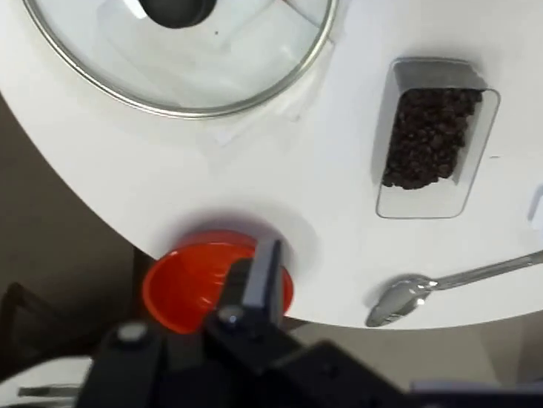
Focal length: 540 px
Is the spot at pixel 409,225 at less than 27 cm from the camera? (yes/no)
No.

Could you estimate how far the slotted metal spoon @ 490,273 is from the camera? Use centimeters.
70.5

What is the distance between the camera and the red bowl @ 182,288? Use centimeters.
65.2

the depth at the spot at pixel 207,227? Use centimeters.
62.6

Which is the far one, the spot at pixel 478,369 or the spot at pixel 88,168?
spot at pixel 478,369

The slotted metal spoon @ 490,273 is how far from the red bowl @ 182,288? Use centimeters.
39.9

